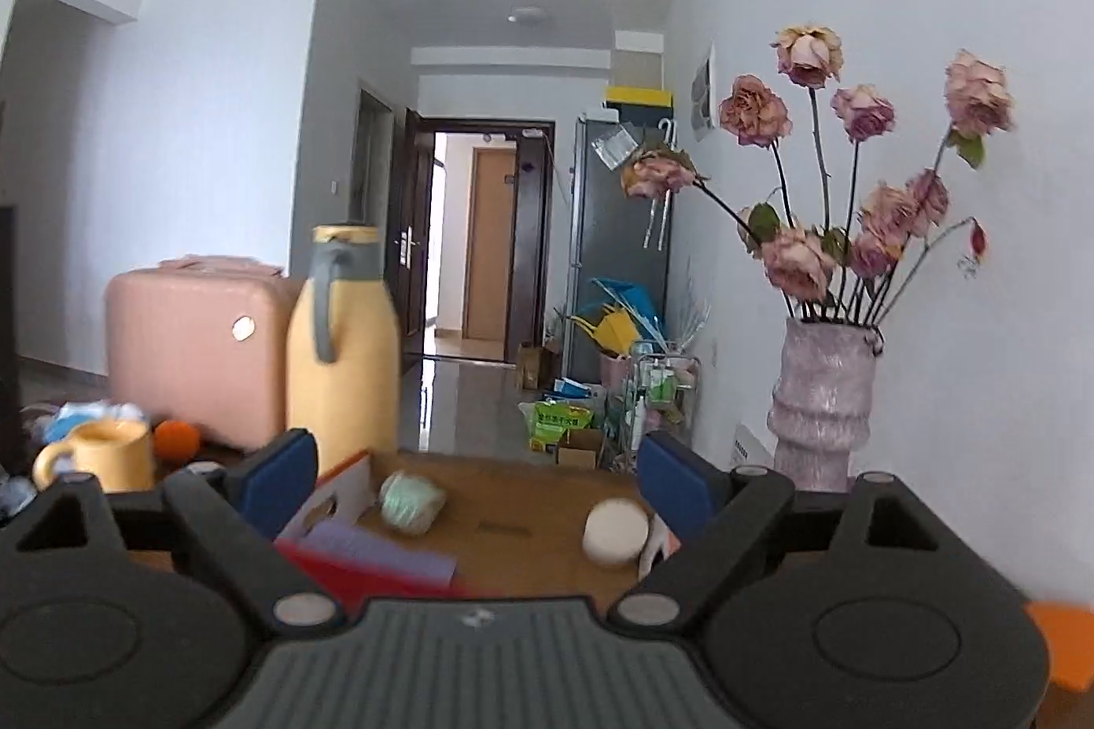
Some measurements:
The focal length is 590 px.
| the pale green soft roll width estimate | 6 cm. |
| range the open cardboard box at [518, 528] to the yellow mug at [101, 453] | 45 cm. |
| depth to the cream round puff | 50 cm. |
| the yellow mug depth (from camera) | 50 cm. |
